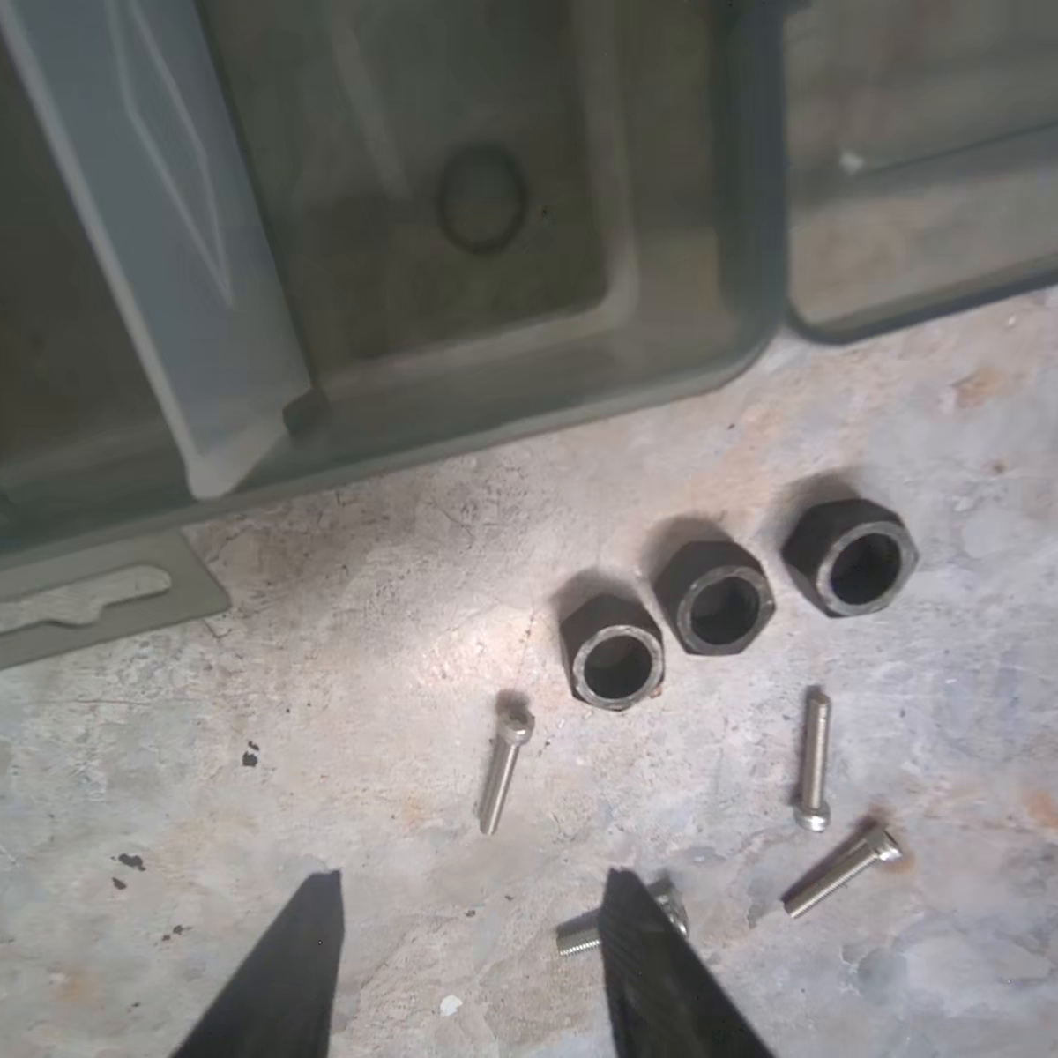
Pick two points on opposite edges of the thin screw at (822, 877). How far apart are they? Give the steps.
Physical size ≈ 3.5 cm
Edge pixels: (783, 900), (892, 837)
Apparent size = √((892 - 783)² + (900 - 837)²) = 126 px
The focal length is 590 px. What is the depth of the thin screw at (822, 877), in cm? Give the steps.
Distance = focal length × physical size / apparent size = 590 × 3.5 / 126 = 16.4 cm
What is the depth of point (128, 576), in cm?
8.2
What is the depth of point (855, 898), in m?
0.174
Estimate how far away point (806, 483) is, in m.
0.127
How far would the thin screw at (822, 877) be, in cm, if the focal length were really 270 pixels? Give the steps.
Distance = focal length × physical size / apparent size = 270 × 3.5 / 126 = 7.5 cm
